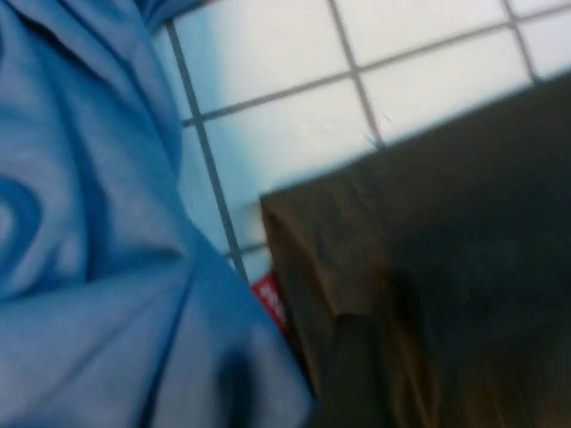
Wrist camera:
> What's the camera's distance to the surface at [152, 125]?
5.5in
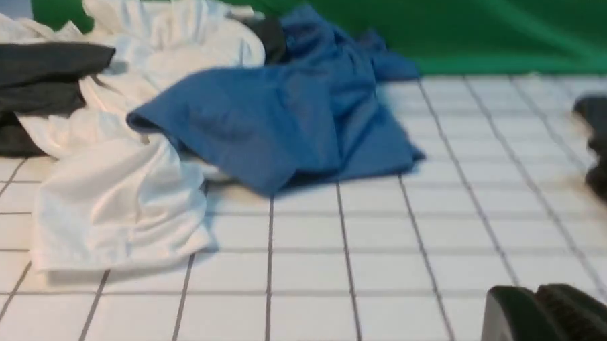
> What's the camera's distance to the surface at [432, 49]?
25.3in
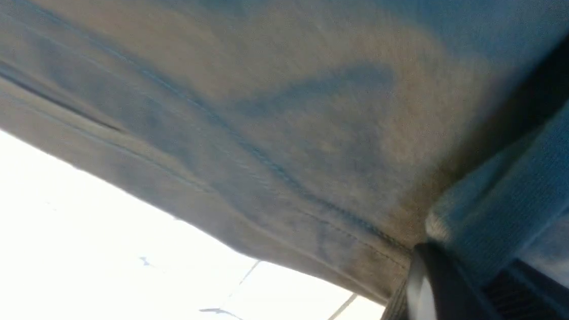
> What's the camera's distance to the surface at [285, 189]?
6.5in
